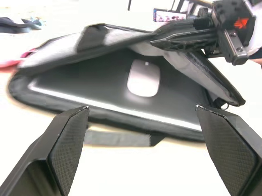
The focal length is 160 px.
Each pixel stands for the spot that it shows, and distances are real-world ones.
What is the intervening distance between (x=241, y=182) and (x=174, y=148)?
18.1 cm

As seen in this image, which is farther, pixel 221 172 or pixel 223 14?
pixel 223 14

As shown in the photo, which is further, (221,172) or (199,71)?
(199,71)

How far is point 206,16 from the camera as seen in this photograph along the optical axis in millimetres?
208

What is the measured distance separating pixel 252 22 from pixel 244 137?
0.178m

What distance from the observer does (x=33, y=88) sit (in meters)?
0.248

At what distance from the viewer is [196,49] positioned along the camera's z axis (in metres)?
0.218

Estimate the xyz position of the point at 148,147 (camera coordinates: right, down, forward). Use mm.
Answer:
(27, 72, 232)

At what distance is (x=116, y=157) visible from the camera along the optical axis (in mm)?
213

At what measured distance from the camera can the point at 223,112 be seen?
84mm

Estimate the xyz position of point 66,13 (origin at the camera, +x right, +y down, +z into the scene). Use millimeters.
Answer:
(-222, -294, 553)

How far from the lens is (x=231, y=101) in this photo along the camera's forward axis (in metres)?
0.260

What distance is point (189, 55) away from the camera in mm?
226

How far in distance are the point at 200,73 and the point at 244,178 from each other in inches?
7.84

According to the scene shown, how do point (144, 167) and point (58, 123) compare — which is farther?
point (144, 167)

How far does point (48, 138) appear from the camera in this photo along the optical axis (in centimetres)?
6.5

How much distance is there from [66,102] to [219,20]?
0.232 metres
